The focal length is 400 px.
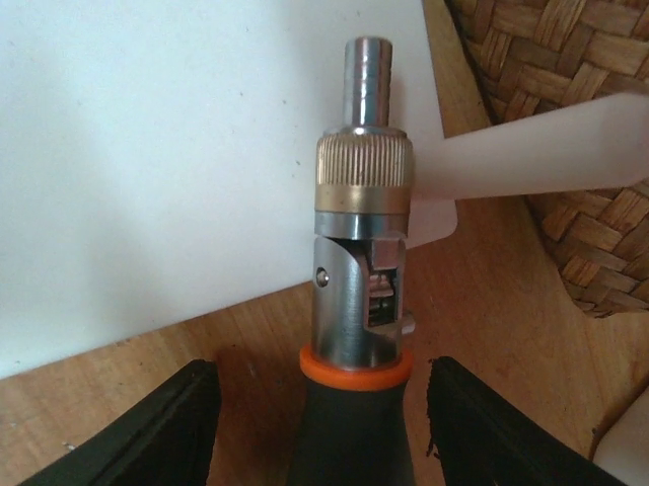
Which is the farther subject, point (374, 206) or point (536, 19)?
point (536, 19)

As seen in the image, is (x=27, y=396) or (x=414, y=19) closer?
(x=27, y=396)

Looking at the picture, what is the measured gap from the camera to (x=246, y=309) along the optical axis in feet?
0.349

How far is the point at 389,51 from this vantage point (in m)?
0.084

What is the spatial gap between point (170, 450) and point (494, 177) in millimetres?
77

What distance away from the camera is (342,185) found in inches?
3.23

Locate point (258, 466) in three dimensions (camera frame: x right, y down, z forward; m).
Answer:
(-0.018, 0.063, 0.109)

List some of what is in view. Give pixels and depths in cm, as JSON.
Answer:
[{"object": "metal chuck", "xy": [360, 253], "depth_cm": 8.3}]

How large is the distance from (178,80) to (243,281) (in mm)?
46

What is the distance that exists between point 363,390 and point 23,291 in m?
0.068

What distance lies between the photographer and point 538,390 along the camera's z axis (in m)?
0.162

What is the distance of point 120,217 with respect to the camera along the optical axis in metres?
0.079

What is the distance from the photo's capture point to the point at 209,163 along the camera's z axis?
86mm

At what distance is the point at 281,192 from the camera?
93mm

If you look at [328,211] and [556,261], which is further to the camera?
[556,261]

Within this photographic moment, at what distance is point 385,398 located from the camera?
84 mm

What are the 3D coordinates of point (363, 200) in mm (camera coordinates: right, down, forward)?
(9, -8, 81)

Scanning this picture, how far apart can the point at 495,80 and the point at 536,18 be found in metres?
0.020
